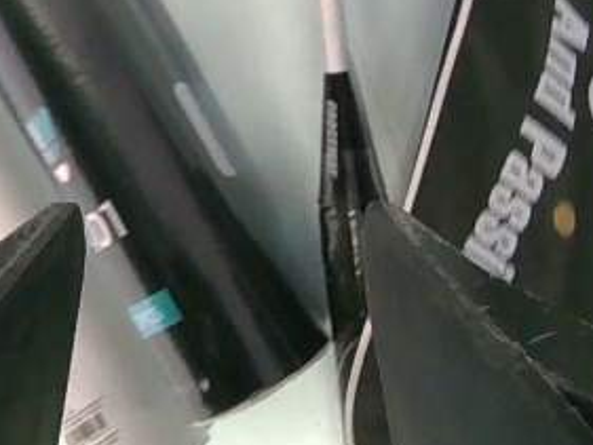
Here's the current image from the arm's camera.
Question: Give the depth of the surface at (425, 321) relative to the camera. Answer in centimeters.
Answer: The camera is separated from the surface at (425, 321) by 10.7 centimeters.

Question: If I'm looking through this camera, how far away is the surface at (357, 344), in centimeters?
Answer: The surface at (357, 344) lies at roughly 32.3 centimeters from the camera.

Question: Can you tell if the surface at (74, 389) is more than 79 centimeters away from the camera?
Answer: no

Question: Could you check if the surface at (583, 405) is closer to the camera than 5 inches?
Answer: yes

